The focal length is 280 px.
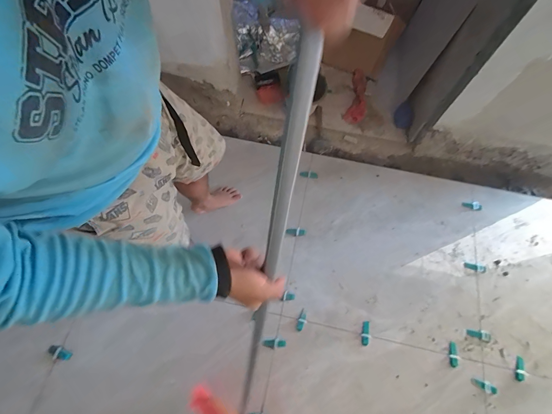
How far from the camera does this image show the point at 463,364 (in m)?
1.04

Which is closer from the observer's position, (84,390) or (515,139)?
(84,390)

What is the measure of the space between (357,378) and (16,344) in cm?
144.1

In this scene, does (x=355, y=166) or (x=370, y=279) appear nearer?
(x=370, y=279)

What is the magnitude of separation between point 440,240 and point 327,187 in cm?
54.1

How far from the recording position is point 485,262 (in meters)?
1.18

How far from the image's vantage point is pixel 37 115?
20.1cm

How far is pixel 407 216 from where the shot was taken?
1.28 meters

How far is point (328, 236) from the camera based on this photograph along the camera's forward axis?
1.25 metres

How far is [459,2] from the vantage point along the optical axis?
113.3cm

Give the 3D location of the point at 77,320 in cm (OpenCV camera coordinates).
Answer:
(-76.7, 43.7, 108.4)

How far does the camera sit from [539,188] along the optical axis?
131.4 cm

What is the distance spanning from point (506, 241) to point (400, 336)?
632 mm

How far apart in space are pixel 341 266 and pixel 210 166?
0.70 metres

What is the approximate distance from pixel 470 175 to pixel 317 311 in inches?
41.40

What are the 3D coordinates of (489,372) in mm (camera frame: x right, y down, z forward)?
(777, 603, 1022)

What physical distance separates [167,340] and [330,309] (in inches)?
26.01

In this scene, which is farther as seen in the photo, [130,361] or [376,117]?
[376,117]

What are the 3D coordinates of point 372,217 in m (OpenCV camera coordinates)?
(0.441, 0.047, 1.282)

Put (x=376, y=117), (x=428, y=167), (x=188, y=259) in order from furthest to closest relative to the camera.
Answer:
(x=376, y=117)
(x=428, y=167)
(x=188, y=259)

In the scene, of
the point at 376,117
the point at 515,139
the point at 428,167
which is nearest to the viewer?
the point at 515,139

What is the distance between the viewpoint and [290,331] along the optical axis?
1.09 metres

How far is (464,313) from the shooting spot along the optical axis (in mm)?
1092
